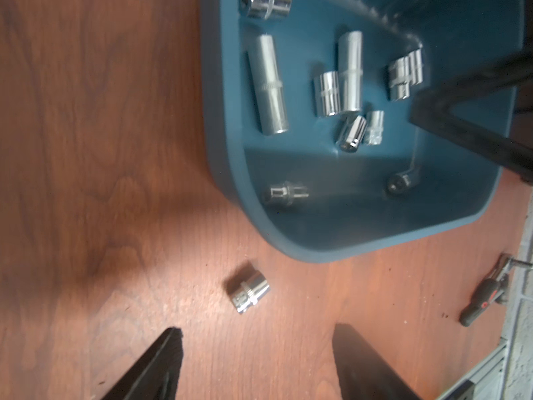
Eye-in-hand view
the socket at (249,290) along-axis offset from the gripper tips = 4cm
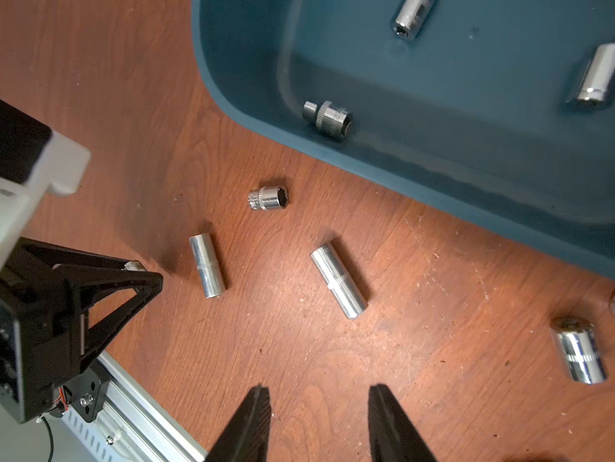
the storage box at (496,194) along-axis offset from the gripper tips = 8cm
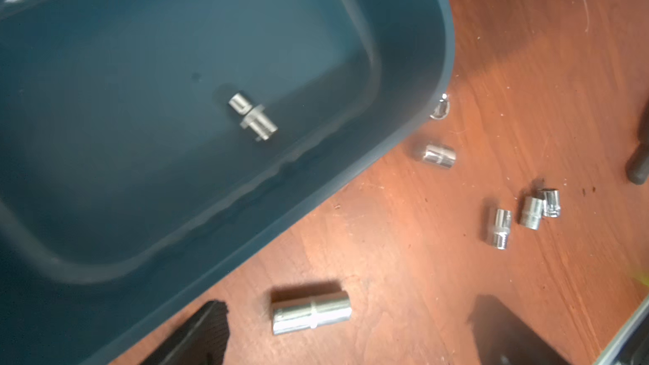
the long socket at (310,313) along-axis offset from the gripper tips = 5cm
